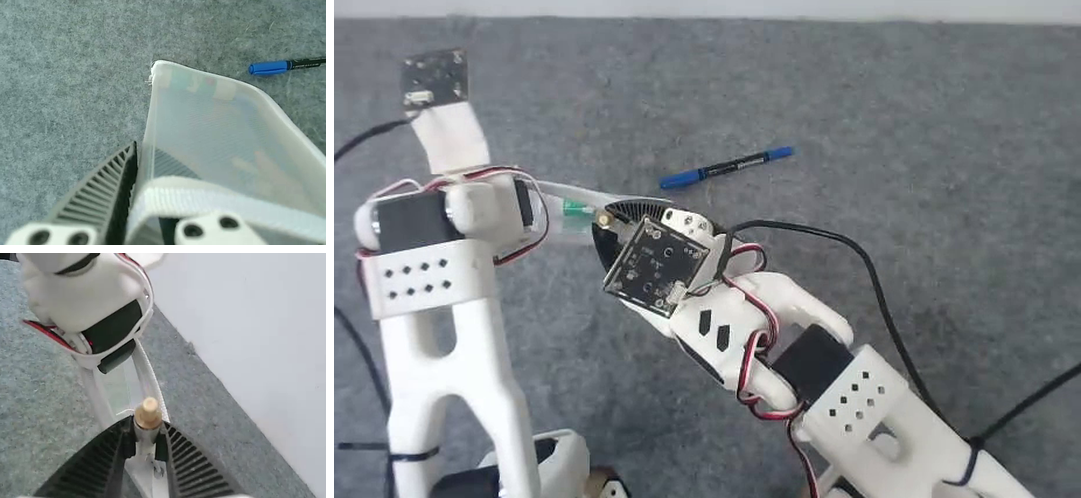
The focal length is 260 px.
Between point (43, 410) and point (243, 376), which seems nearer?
point (43, 410)

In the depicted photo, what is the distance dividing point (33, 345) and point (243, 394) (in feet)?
1.127

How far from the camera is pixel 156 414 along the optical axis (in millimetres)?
114

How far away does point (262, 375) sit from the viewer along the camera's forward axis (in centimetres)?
42.9

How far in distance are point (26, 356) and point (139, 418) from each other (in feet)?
0.933

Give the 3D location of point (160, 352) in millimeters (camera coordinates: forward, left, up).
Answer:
(473, 4, 43)

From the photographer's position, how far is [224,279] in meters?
0.458

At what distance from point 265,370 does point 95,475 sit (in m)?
0.390

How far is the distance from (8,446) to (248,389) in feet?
1.180

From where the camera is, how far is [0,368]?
0.315 metres

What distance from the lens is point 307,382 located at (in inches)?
14.94

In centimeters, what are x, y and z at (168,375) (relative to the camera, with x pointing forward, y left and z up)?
(44.1, -0.9, 0.0)

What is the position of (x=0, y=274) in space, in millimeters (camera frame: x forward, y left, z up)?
(419, 262, 163)

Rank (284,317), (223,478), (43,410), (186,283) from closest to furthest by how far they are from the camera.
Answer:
1. (223,478)
2. (43,410)
3. (284,317)
4. (186,283)

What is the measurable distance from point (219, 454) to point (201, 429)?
4.4 centimetres

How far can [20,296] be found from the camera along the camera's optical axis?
1.333 ft

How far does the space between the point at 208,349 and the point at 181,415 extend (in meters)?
0.163

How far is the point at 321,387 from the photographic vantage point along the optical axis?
14.47 inches

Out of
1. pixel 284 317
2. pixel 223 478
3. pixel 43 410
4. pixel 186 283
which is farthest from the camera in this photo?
pixel 186 283

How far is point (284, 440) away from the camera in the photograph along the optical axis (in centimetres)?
41.6

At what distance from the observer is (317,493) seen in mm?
396

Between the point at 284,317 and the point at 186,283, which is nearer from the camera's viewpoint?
the point at 284,317

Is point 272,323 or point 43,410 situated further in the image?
point 272,323
